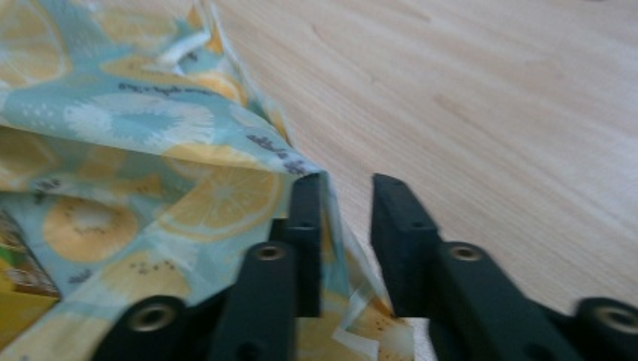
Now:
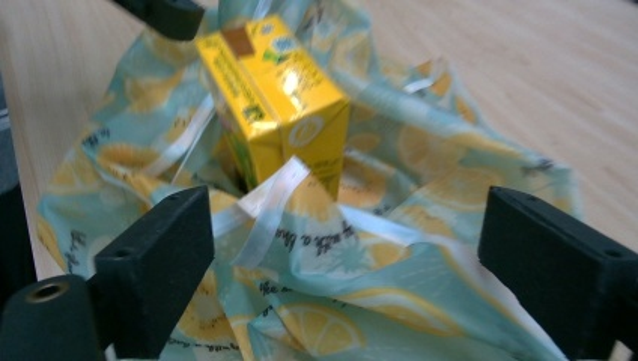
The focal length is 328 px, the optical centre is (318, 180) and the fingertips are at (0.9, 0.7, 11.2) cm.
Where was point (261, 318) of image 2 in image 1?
out of view
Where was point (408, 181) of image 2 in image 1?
[151, 205]
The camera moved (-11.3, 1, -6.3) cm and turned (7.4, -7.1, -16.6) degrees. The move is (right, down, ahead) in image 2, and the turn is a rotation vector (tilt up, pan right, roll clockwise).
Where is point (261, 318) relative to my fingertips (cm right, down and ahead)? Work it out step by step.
In image 1: out of view, so can't triangulate
Depth ~ 13.2 cm
Right of the camera = (x - centre x) * depth / focal length = (261 - 318) * 13.2 / 328 = -2.3 cm
Down from the camera = (y - centre y) * depth / focal length = (318 - 180) * 13.2 / 328 = 5.6 cm
From the fingertips = (right, down, depth) - fingertips = (-2.3, 5.6, 13.2) - (0.9, 0.7, 11.2) = (-3.2, 4.9, 2.0) cm
If I closed now, would that point be between the fingertips? no
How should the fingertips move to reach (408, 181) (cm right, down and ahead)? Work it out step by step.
In image 1: (151, 205)
Lens distortion: small
With the camera's turn undone = (151, 205) rotated by (-7.4, 7.1, 16.6) degrees = (192, 204)
Disparity in x = 192 - 408 = -216 px
Pixels from centre = 192 - 318 = -126 px
Depth = (focal length * move right - pixels from centre * move ahead) / disparity = (328 * (-11.3) - (-126) * (-6.3)) / (-216) = (-3706.4 - 793.8) / (-216) = -4500.2 / (-216) = 20.8 cm
Right of the camera = (x - centre x) * depth / focal length = (408 - 318) * 20.8 / 328 = 5.7 cm
Down from the camera = (y - centre y) * depth / focal length = (181 - 180) * 20.8 / 328 = 0.1 cm
From the fingertips = (right, down, depth) - fingertips = (5.7, 0.1, 20.8) - (0.9, 0.7, 11.2) = (4.8, -0.6, 9.6) cm
If I closed now, would that point be between the fingertips? no
